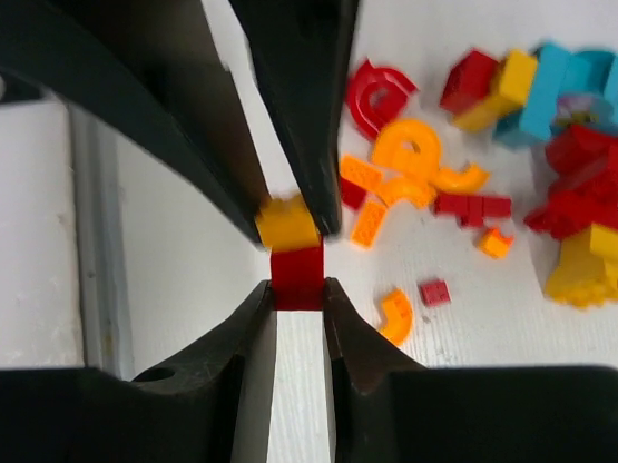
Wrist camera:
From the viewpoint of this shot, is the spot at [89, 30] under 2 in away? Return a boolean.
False
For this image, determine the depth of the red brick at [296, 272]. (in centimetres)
13.2 cm.
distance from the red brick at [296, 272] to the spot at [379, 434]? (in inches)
4.0 in
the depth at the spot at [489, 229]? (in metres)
The depth is 0.310 m.
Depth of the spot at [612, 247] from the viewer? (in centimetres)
27.7 cm, roughly.
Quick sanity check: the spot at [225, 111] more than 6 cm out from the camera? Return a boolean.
True
